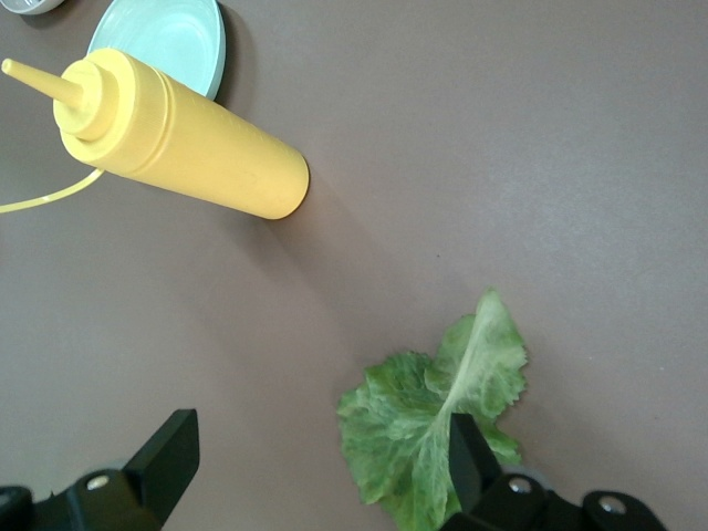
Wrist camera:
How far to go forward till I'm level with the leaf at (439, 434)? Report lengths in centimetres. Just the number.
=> 10.4
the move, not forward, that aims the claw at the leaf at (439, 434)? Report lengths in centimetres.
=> 6.5 to the right, 6.0 down
